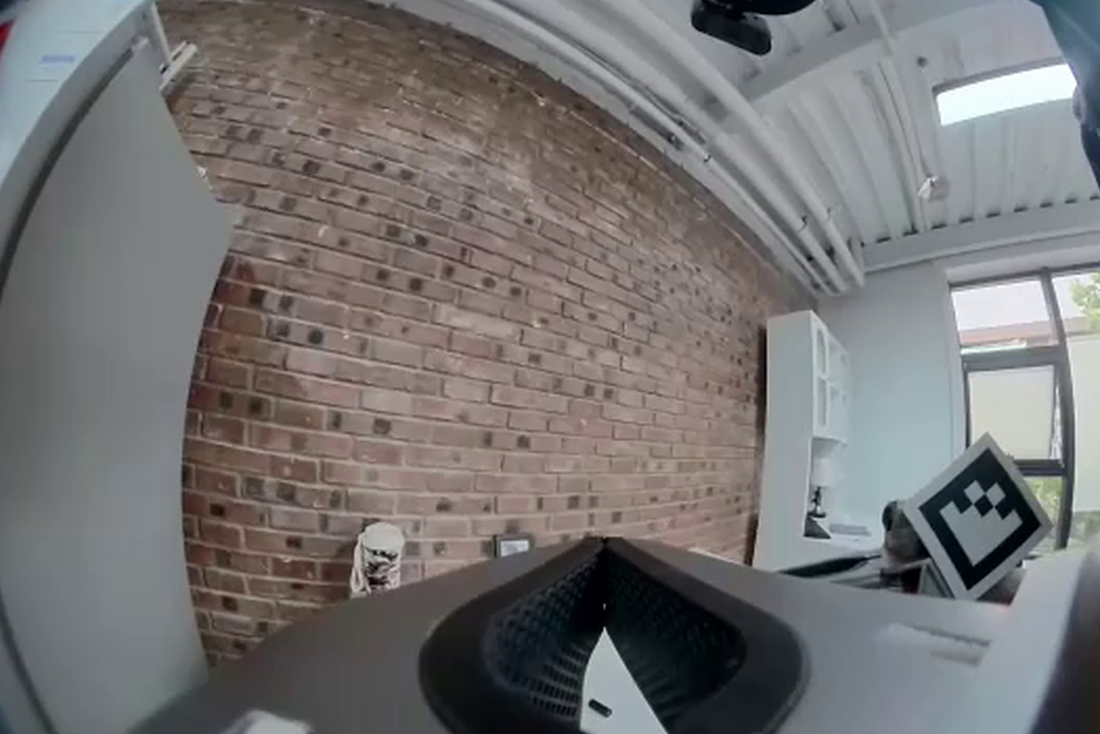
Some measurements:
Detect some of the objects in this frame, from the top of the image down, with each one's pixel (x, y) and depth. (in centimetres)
1. white pipe: [765, 225], 169.9 cm
2. white shelf cabinet: [801, 347], 141.4 cm
3. white cabinet: [807, 426], 134.1 cm

